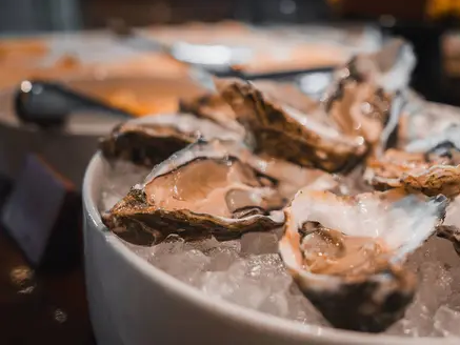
- In this picture, how far from the camera is the oyster @ (196,199)?
- 37.9 centimetres
